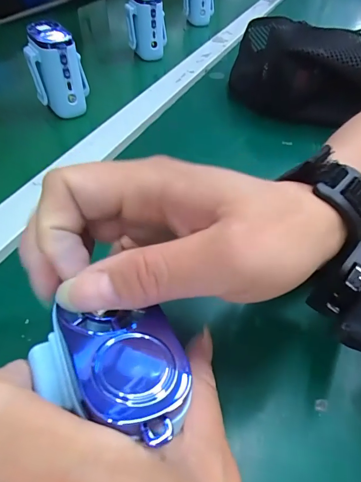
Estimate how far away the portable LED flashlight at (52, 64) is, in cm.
39.1
